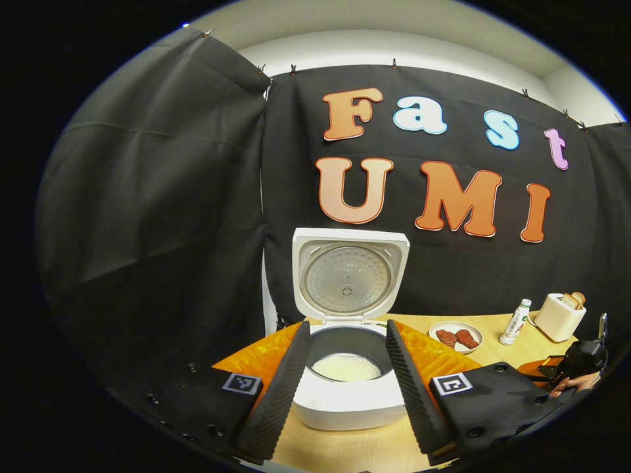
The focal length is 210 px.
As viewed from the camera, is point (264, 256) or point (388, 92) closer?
point (388, 92)

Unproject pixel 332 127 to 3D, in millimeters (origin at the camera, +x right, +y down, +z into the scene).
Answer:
(58, -559, 835)

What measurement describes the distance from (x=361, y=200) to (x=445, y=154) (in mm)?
420

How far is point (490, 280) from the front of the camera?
0.640 meters

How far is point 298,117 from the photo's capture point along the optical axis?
35.28 inches

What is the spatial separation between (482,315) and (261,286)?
1.119m

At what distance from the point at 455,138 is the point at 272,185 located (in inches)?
34.12

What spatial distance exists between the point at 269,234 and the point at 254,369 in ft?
3.270

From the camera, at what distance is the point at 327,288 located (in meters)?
0.455

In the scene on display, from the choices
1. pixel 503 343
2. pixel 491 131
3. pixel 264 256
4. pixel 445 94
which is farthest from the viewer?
pixel 264 256

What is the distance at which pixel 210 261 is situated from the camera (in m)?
0.714

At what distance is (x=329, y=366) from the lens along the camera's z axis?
42.7 centimetres

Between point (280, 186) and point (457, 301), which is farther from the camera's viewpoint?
point (280, 186)

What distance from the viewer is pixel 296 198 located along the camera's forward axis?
983 millimetres

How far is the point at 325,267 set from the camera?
17.07 inches

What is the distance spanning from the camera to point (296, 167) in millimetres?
951

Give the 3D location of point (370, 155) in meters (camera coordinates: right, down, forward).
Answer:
(0.217, -0.385, 0.791)
